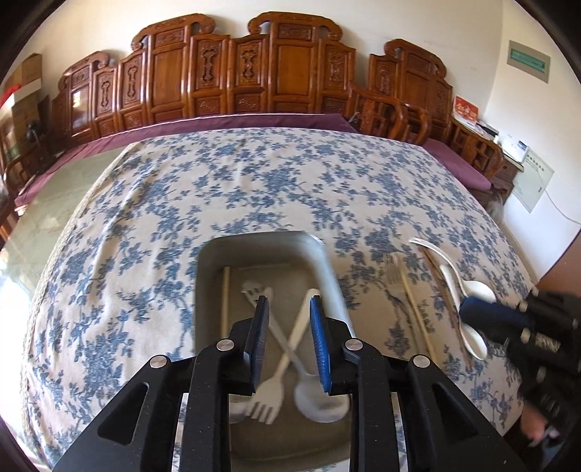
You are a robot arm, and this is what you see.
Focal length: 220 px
Prompt: Out of the spot at (252, 131) and the spot at (354, 110), which one is the farther away?
Response: spot at (354, 110)

Prompt: Depth reading at the spot at (135, 378) (millimeters)? No need to be exact. Number only.
Response: 54

Prompt: Which lies at a shorter distance from the camera: the spot at (284, 147) or the spot at (248, 221)?
Response: spot at (248, 221)

Prompt: Find the distance between the spot at (284, 147) and the spot at (252, 131). I need it in millimeters. No need to be exact. Number only.
Response: 138

Prompt: If I'm looking through this camera, how far away is the spot at (197, 397) (millimeters)? No need to be exact. Number only.
Response: 52

